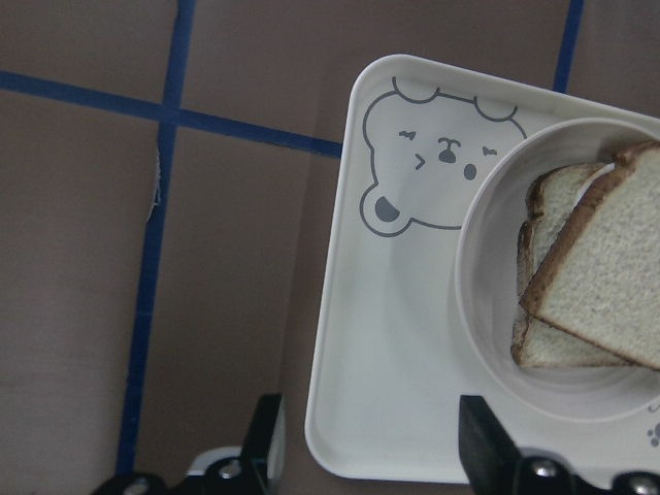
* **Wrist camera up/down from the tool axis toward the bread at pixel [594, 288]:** Up
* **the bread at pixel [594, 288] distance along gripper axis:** 121 millimetres
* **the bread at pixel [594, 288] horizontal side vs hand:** Right
